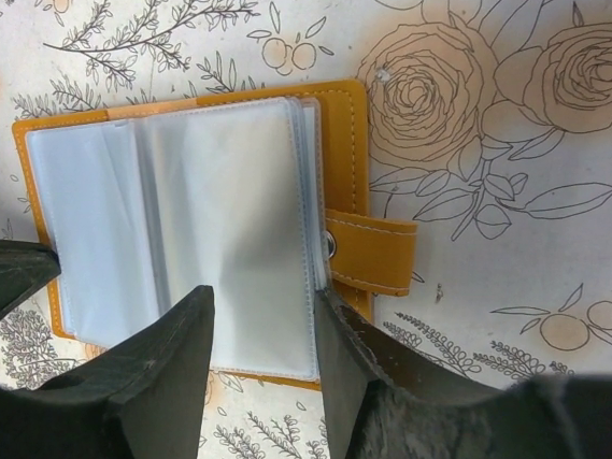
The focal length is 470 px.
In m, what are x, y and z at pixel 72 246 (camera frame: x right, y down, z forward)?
(-0.100, 0.007, 0.191)

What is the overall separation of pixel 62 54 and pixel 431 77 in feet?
0.493

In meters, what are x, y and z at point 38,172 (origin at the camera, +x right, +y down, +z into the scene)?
(-0.115, -0.025, 0.190)

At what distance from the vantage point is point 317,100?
146 millimetres

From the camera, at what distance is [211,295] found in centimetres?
13.9

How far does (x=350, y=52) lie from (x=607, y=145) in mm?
73

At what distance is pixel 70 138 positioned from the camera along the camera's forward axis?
0.586 ft

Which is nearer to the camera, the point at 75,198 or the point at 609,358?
the point at 609,358

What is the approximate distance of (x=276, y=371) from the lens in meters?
0.164

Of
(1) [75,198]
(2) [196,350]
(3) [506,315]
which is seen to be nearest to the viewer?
(2) [196,350]

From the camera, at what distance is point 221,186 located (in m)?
0.154

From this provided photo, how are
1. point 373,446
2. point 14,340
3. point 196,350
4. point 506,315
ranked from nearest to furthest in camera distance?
point 373,446 → point 196,350 → point 506,315 → point 14,340

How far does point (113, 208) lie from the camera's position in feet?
0.580

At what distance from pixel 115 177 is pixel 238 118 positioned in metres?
0.060

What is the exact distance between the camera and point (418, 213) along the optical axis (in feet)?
0.469

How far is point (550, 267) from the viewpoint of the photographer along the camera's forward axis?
132 mm

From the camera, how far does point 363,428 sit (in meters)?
0.076

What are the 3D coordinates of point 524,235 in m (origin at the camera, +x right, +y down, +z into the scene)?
(0.060, 0.002, 0.133)

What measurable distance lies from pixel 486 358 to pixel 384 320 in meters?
0.032

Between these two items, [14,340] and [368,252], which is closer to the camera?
[368,252]

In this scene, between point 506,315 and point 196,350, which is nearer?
point 196,350

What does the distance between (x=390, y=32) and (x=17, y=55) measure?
0.547 feet

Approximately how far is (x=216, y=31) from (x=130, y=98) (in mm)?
46
